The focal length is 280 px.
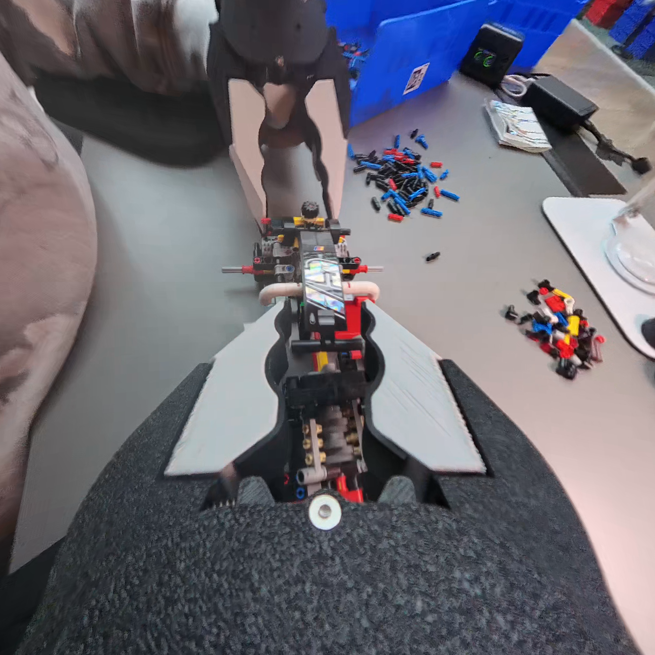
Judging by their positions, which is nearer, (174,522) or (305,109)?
(174,522)

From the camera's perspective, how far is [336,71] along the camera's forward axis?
0.692 feet

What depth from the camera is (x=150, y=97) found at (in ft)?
0.944

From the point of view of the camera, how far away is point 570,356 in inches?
10.19

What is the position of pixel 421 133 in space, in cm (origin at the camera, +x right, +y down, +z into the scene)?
(12.9, -26.4, 38.8)

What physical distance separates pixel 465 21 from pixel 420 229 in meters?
0.305

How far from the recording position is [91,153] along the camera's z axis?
268 millimetres

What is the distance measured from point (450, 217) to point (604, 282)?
186 millimetres

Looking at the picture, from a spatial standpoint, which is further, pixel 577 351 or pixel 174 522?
pixel 577 351

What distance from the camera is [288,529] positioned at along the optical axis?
49 mm

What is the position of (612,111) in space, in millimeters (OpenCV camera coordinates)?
(2346, -1775, 2335)

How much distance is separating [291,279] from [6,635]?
220mm

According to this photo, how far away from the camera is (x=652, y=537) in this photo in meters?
0.203

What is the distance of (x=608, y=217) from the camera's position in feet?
1.225

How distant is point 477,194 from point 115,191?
39.1 centimetres

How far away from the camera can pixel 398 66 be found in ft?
1.094

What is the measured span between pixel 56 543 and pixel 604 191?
26.53 inches

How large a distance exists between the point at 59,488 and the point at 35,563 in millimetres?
35

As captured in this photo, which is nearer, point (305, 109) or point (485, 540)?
point (485, 540)

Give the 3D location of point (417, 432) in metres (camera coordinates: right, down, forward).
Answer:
(0.023, 0.026, 0.070)

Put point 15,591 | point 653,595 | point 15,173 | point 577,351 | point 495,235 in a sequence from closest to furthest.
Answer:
point 15,591, point 15,173, point 653,595, point 577,351, point 495,235

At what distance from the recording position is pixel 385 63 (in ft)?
1.026

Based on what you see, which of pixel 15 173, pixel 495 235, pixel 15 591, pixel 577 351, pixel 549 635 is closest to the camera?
pixel 549 635
